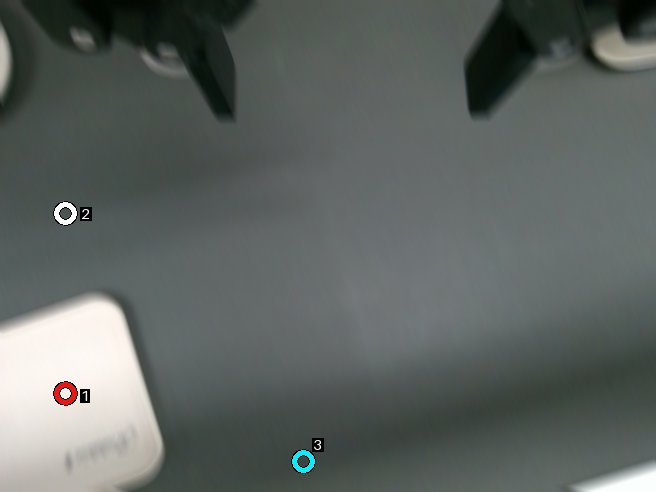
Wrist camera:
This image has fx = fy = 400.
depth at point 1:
18 in
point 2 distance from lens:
19 in
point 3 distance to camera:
19 in
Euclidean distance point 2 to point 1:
9 in
